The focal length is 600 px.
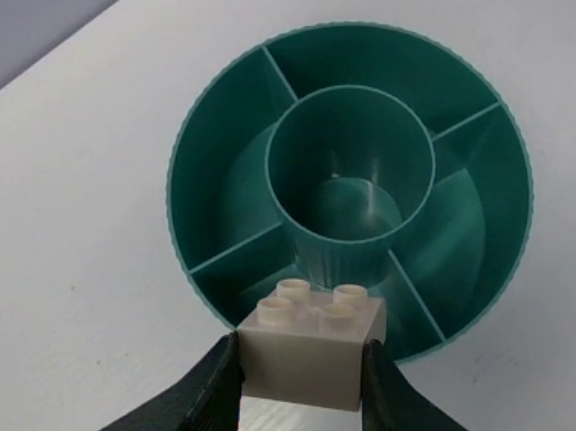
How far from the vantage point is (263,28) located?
37.4 cm

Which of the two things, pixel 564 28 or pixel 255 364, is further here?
pixel 564 28

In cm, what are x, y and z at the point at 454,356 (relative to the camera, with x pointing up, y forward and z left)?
(-7.5, 30.7, -8.9)

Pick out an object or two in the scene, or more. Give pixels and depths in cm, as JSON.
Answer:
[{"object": "white brick", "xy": [315, 344], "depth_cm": 13.7}]

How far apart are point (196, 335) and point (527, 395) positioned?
0.179 meters

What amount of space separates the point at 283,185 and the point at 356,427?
138 mm

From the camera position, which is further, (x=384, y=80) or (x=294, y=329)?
(x=384, y=80)

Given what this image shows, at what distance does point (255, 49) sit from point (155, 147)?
12.1 centimetres

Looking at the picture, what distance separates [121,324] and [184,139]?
0.127 metres

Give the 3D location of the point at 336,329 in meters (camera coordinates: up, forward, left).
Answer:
(-0.027, 0.141, -0.012)

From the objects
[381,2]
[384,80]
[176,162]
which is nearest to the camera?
[176,162]

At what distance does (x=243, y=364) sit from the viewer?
0.143 metres

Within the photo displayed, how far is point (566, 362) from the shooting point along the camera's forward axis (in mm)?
301

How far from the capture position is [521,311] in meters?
0.311

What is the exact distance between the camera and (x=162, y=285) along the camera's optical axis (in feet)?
1.092

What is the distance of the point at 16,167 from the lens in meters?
0.361

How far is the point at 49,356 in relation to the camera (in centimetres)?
32.6

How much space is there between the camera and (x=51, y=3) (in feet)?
1.188
